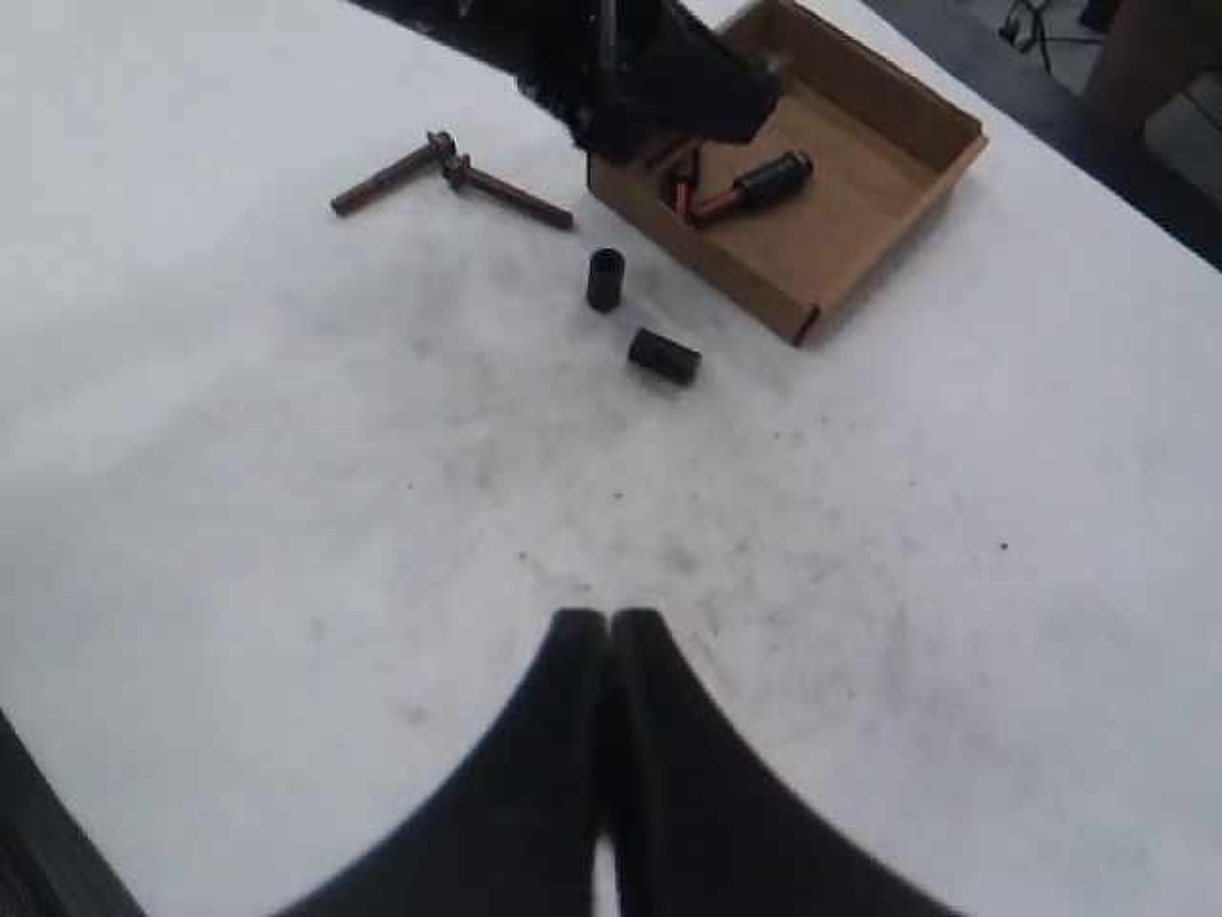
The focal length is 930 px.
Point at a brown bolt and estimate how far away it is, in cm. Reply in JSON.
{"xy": [455, 170], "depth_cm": 49.9}
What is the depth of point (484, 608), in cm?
41.9
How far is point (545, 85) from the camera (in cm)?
34.2
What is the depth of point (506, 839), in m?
0.068
